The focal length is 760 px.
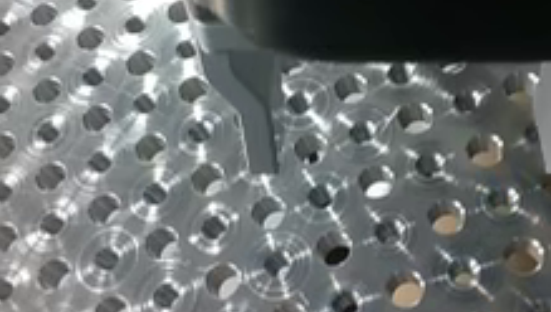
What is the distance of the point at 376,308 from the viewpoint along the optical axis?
17.4 cm

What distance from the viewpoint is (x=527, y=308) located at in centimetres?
16.4

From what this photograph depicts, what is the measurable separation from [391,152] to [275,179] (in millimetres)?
30

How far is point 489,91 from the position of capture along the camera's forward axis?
189 millimetres

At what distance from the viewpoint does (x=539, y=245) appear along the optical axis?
17.0 cm

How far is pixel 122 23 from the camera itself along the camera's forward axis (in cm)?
23.0

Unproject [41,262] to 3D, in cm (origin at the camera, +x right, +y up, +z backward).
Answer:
(-5.9, -2.7, -20.3)

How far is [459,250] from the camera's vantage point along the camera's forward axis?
17.4cm

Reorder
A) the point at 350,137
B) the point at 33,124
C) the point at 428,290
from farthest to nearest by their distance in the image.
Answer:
the point at 33,124 → the point at 350,137 → the point at 428,290

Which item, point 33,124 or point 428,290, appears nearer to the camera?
point 428,290

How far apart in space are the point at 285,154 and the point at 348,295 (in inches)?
1.59

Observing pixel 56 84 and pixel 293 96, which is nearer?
pixel 293 96

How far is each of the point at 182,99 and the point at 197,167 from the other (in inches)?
0.86

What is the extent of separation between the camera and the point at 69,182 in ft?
0.691

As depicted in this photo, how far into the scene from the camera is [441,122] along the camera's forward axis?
18.9cm

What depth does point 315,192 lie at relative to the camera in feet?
0.624

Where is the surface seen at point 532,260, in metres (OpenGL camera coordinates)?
(0.058, -0.024, -0.169)

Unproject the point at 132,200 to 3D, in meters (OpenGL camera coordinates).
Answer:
(-0.037, -0.011, -0.203)

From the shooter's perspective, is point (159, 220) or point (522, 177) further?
point (159, 220)

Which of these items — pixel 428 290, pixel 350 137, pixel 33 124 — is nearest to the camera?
pixel 428 290

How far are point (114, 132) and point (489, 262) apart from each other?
10.6 cm

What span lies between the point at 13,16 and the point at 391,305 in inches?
5.84
